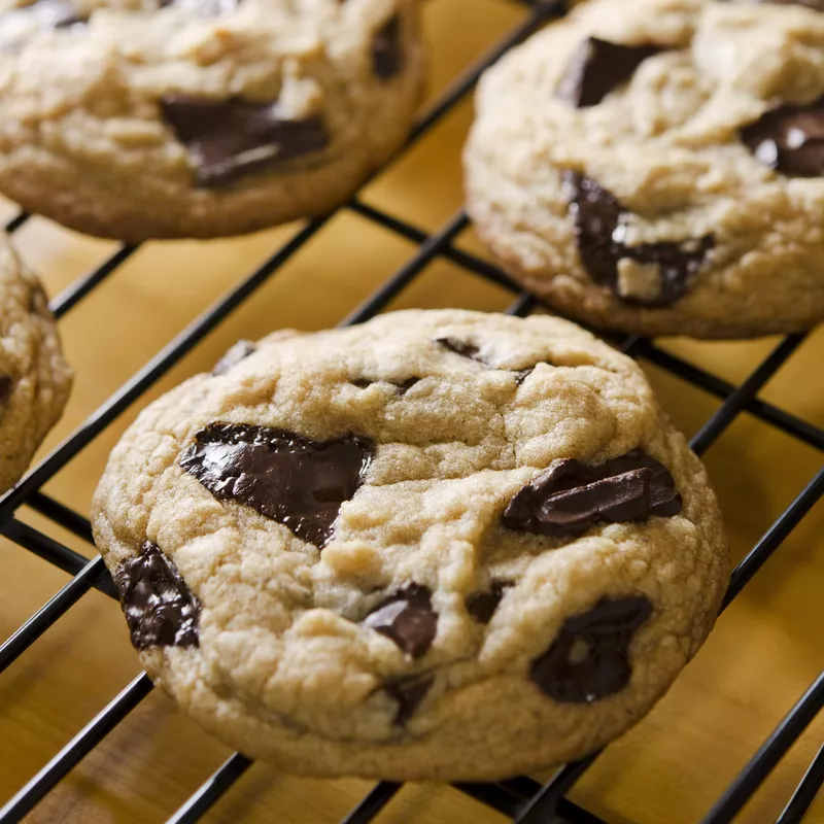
> Compute the real length of the chocolate chip near (281,473).
Options: 0.041 metres | 0.024 metres
0.024 metres
> The round cookie near (412,548): how wide?
Options: 0.041 metres | 0.084 metres
0.084 metres
> Camera-to-chocolate chip near (281,473) range?
Options: 0.250 metres | 0.417 metres
0.250 metres
> Give me the depth of the round cookie near (412,548).
Options: 0.244 metres | 0.457 metres
0.244 metres
